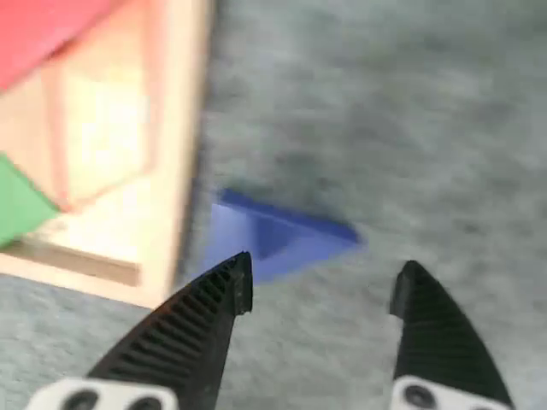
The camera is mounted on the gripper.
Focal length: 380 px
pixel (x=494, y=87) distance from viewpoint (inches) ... 4.1
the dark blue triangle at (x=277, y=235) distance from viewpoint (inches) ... 4.9
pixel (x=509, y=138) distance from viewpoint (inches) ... 4.4
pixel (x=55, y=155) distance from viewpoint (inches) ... 4.4
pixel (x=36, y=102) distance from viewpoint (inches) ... 4.1
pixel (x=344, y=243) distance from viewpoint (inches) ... 4.9
